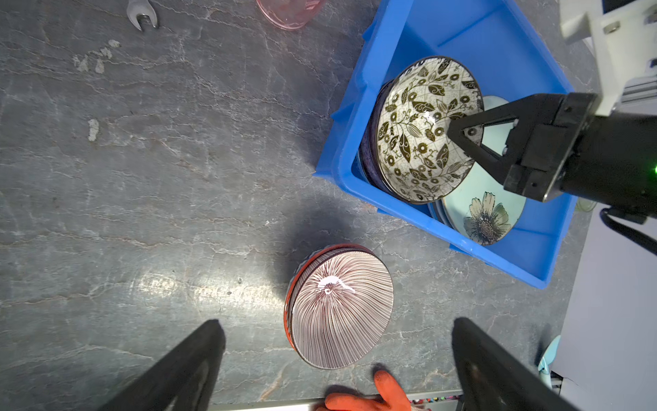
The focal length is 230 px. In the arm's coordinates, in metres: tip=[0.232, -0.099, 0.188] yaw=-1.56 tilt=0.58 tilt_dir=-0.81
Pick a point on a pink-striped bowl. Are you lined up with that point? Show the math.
Pink-striped bowl: at (338, 312)
Going straight down, the gripper lands at: (260, 239)
Error right in the picture: about 0.081 m
Error up in the picture: about -0.084 m
Picture right, in the arm's axes = (cos(yaw), sin(yaw)) = (cos(-1.56), sin(-1.56)) = (0.011, -1.000)
Picture up, in the arm's axes = (-sin(yaw), cos(yaw)) = (1.000, 0.011)
Move = error right * picture right + error up * picture up = 0.081 * (0.011, -1.000) + (-0.084) * (1.000, 0.011) = (-0.083, -0.082) m
Target = tip + move = (0.232, -0.099) + (-0.083, -0.082) = (0.149, -0.181) m
Length of the move = sqrt((-0.083)^2 + (-0.082)^2) = 0.117 m
Lined up (within 0.02 m)? 0.117 >= 0.02, so no
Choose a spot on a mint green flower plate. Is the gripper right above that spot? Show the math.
Mint green flower plate: at (487, 213)
Going straight down, the gripper lands at: (260, 239)
Error right in the picture: about 0.331 m
Error up in the picture: about 0.012 m
Picture right, in the arm's axes = (cos(yaw), sin(yaw)) = (cos(-1.56), sin(-1.56)) = (0.011, -1.000)
Picture up, in the arm's axes = (-sin(yaw), cos(yaw)) = (1.000, 0.011)
Move = error right * picture right + error up * picture up = 0.331 * (0.011, -1.000) + 0.012 * (1.000, 0.011) = (0.016, -0.331) m
Target = tip + move = (0.232, -0.099) + (0.016, -0.331) = (0.248, -0.430) m
Length of the move = sqrt(0.016^2 + (-0.331)^2) = 0.331 m
Lined up (within 0.02 m)? 0.331 >= 0.02, so no
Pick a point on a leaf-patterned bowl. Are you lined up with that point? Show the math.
Leaf-patterned bowl: at (419, 131)
Going straight down, the gripper lands at: (260, 239)
Error right in the picture: about 0.162 m
Error up in the picture: about 0.110 m
Picture right, in the arm's axes = (cos(yaw), sin(yaw)) = (cos(-1.56), sin(-1.56)) = (0.011, -1.000)
Picture up, in the arm's axes = (-sin(yaw), cos(yaw)) = (1.000, 0.011)
Move = error right * picture right + error up * picture up = 0.162 * (0.011, -1.000) + 0.110 * (1.000, 0.011) = (0.112, -0.161) m
Target = tip + move = (0.232, -0.099) + (0.112, -0.161) = (0.344, -0.260) m
Length of the move = sqrt(0.112^2 + (-0.161)^2) = 0.196 m
Lined up (within 0.02 m)? 0.196 >= 0.02, so no
